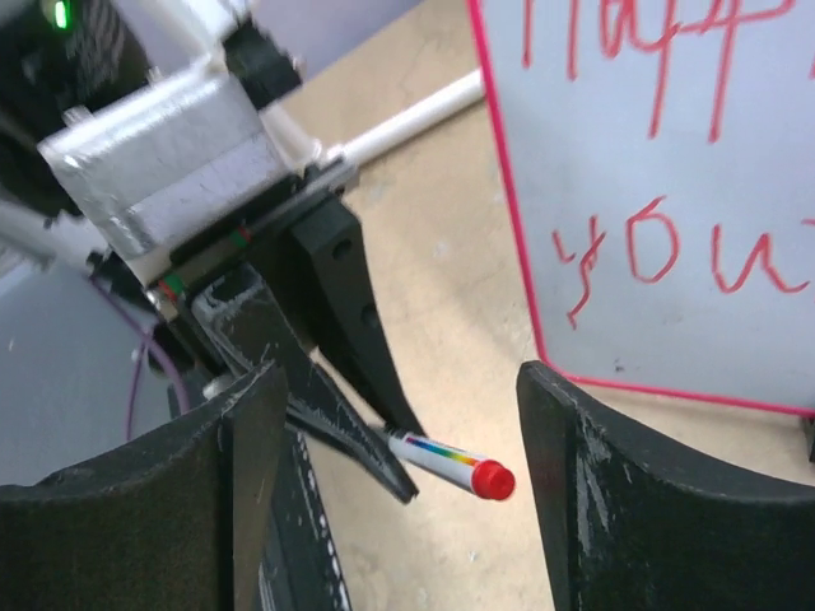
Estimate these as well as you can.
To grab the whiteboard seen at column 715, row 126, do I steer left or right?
Right

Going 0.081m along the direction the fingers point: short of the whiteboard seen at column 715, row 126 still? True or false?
True

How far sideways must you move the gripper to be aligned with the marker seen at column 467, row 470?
Right: 0.019m

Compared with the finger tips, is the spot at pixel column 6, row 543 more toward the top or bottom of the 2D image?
Bottom

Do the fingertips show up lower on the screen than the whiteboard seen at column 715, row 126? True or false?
True

